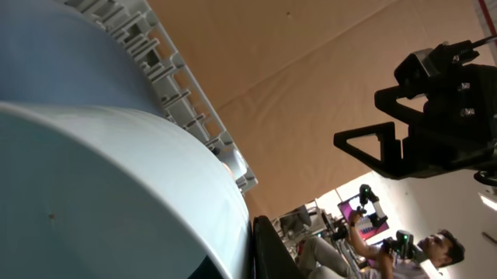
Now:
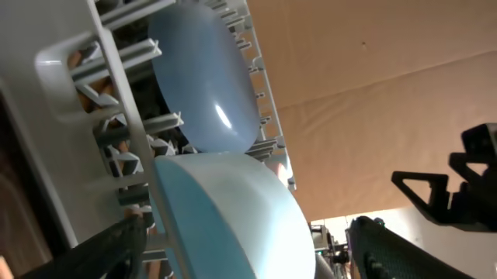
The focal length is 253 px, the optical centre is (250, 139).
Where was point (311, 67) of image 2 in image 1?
[244, 52]
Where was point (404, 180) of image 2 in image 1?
[348, 141]
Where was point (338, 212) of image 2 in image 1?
[315, 193]
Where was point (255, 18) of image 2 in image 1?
[170, 14]
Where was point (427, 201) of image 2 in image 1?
[379, 157]
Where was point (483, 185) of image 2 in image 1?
[426, 122]
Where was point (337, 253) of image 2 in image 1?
[336, 230]
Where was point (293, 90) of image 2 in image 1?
[233, 80]
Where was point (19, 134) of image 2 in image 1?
out of view
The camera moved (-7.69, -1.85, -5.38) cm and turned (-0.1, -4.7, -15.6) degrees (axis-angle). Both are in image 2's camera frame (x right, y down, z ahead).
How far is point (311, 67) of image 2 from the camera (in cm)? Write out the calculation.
Same point in image 1: (244, 52)
Lens distortion: small
With the camera's turn undone = (244, 52) rotated by (0.1, 4.7, 15.6) degrees = (288, 55)
Disparity in x = 288 - 311 = -23 px
Pixels from centre = 288 - 250 = 38 px
Depth = (focal length * move right - pixels from centre * move ahead) / disparity = (253 * (-7.69) - 38 * (-5.38)) / (-23) = (-1945.57 - (-204.44)) / (-23) = -1741.13 / (-23) = 75.7 cm
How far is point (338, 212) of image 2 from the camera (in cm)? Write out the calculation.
Same point in image 1: (315, 193)
Lens distortion: small
With the camera's turn undone = (315, 193) rotated by (0.1, 4.7, 15.6) degrees = (320, 212)
Disparity in x = 320 - 338 = -18 px
Pixels from centre = 320 - 250 = 70 px
Depth = (focal length * move right - pixels from centre * move ahead) / disparity = (253 * (-7.69) - 70 * (-5.38)) / (-18) = (-1945.57 - (-376.6)) / (-18) = -1568.97 / (-18) = 87.2 cm
